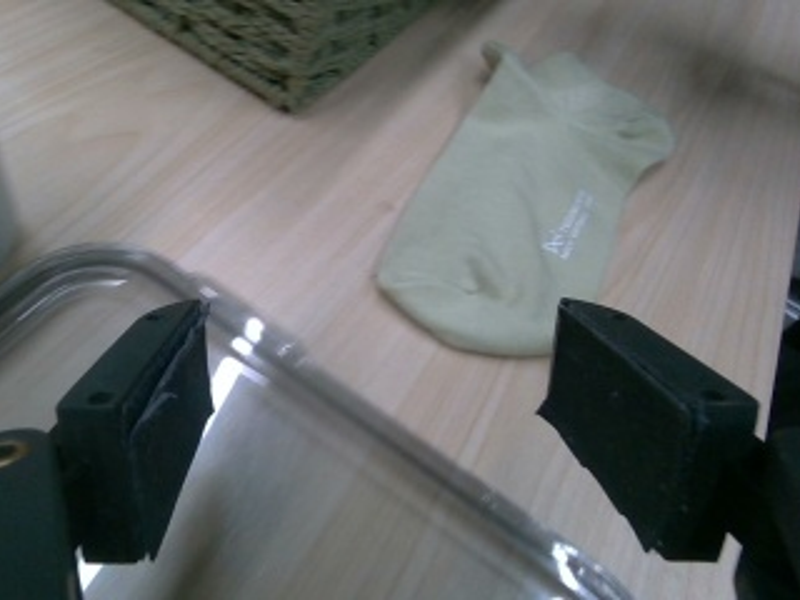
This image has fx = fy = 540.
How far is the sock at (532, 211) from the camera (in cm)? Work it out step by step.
Physical size ~ 7.6 cm
Opposite edges: (436, 163), (610, 250)
Size in the image = sqrt((610 - 436)**2 + (250 - 163)**2) = 195 px
Depth = focal length * physical size / size in the image = 540 * 7.6 / 195 = 21.0 cm
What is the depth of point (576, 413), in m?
0.092
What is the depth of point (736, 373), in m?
0.193
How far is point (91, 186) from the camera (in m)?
0.178
